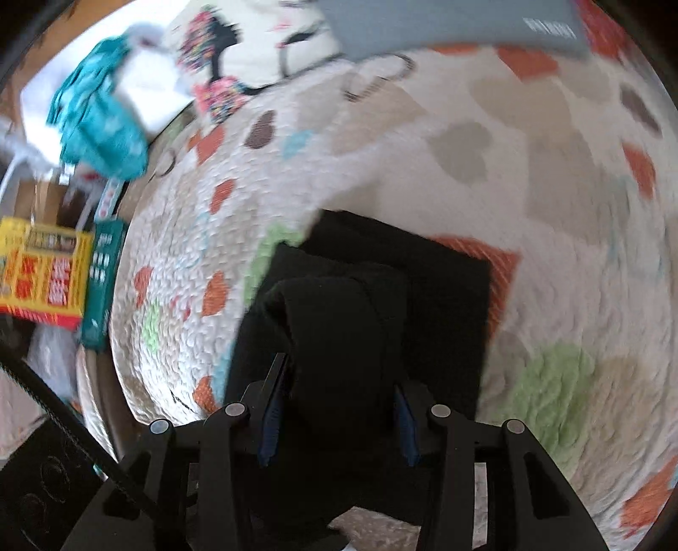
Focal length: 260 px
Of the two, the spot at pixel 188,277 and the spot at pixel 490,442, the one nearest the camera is the spot at pixel 490,442.
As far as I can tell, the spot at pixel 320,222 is 20.4cm from the camera.
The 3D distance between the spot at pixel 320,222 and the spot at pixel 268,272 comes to 6.2cm.
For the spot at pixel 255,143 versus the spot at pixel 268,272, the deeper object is the spot at pixel 255,143.
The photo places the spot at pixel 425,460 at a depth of 6.2cm.
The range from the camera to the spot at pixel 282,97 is 34.6cm.
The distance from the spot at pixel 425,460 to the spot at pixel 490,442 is 2.3cm.
